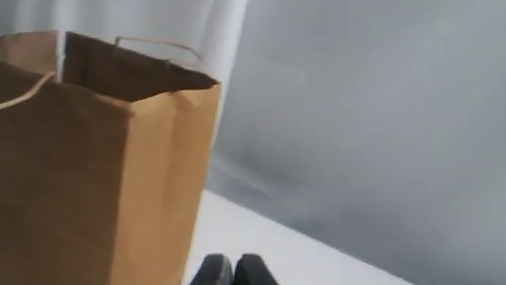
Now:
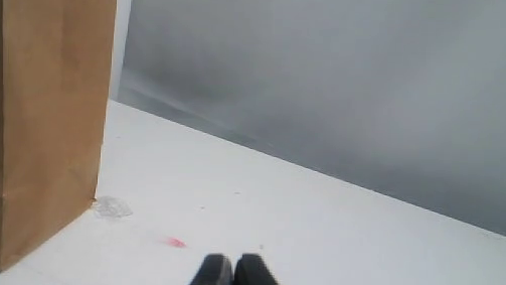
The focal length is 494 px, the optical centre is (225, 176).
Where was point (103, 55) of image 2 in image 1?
[196, 190]
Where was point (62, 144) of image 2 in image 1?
[156, 269]
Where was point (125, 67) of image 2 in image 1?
[214, 151]
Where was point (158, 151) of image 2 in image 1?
[238, 249]
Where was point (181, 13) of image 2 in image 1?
[269, 109]
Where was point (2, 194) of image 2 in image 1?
out of view
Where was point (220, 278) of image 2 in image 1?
on the gripper
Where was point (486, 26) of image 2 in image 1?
out of view
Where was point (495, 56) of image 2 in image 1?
out of view
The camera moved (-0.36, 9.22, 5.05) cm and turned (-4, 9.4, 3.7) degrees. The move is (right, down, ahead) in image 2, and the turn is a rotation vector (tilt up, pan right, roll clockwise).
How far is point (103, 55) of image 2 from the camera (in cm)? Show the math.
Same point in image 1: (196, 190)
Lens distortion: small
With the camera's turn undone = (196, 190) rotated by (4, -9.4, -3.7) degrees = (113, 160)
Parallax in y = 160 − 55 = 105 px
Pixels from centre = 160 − 176 = -16 px
Depth = (focal length × move down − pixels from centre × move ahead) / parallax = (494 × 9.22 − (-16) × 5.05) / 105 = (4554.68 − (-80.8)) / 105 = 4635.48 / 105 = 44.1 cm
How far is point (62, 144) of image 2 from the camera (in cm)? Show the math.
Same point in image 1: (156, 269)
Lens distortion: small
With the camera's turn undone = (156, 269) rotated by (4, -9.4, -3.7) degrees = (77, 243)
Parallax in y = 243 − 144 = 99 px
Pixels from centre = 243 − 176 = 67 px
Depth = (focal length × move down − pixels from centre × move ahead) / parallax = (494 × 9.22 − 67 × 5.05) / 99 = (4554.68 − 338.35) / 99 = 4216.33 / 99 = 42.6 cm
